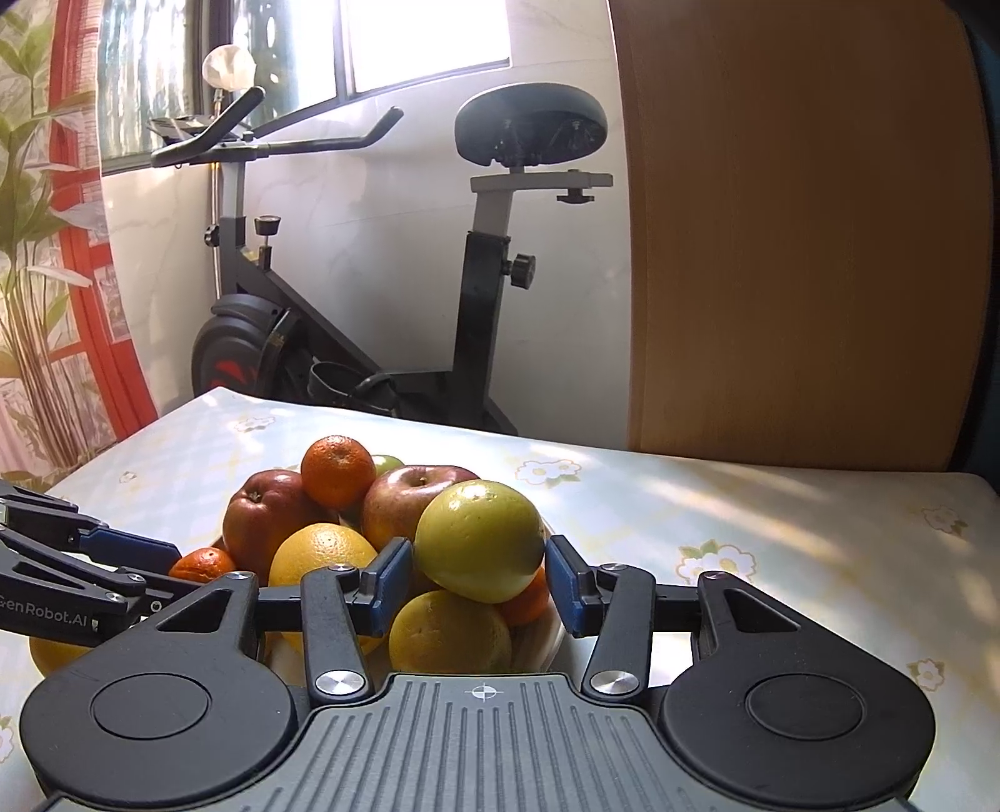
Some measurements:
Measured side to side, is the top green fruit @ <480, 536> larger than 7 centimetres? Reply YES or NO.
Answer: NO
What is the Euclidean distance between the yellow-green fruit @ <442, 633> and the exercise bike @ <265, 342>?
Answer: 86.2 centimetres
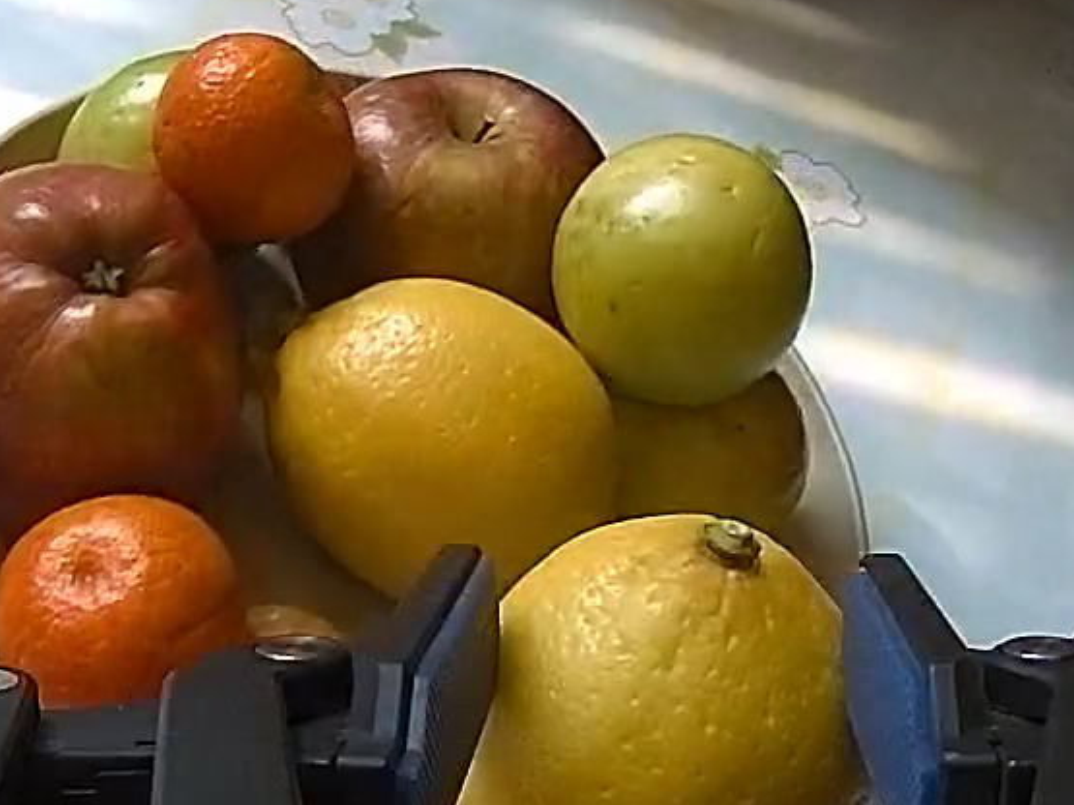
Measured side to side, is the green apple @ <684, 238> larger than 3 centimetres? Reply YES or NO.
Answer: YES
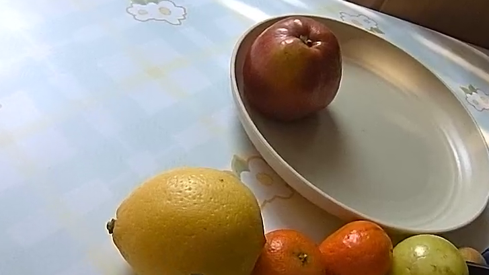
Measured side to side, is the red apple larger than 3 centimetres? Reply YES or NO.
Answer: YES
